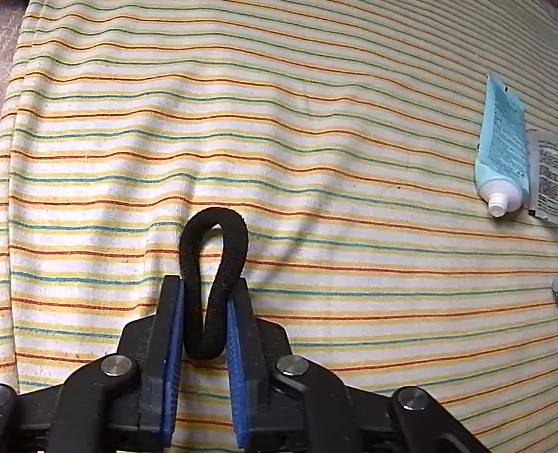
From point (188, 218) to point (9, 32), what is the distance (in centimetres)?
12.6

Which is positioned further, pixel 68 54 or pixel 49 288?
pixel 68 54

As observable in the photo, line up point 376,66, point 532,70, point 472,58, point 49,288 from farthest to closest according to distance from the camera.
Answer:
point 532,70
point 472,58
point 376,66
point 49,288

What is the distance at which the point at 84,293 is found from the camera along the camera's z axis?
113mm

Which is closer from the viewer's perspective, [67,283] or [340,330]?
[67,283]

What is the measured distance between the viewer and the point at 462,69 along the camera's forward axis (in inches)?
8.30

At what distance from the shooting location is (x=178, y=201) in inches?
5.20

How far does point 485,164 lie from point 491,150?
0.037ft

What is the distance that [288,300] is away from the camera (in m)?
0.134

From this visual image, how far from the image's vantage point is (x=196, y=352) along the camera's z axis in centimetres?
11.6

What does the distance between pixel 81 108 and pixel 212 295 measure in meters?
0.088

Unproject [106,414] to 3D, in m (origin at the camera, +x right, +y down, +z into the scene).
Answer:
(-0.031, 0.037, 0.065)

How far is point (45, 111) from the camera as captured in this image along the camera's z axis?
5.04 inches

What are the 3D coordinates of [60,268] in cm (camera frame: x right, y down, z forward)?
(-7.0, 1.5, 11.3)

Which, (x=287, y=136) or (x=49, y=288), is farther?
(x=287, y=136)

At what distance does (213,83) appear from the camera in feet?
0.500

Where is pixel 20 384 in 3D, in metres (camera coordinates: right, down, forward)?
(-0.077, 0.052, 0.096)

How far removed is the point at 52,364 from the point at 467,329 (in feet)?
0.525

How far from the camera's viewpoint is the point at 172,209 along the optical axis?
0.428 feet

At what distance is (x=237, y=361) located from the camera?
0.086m

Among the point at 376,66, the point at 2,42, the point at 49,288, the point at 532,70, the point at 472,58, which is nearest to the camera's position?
the point at 49,288

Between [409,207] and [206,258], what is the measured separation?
3.48 inches

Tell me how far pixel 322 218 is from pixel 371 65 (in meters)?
0.090
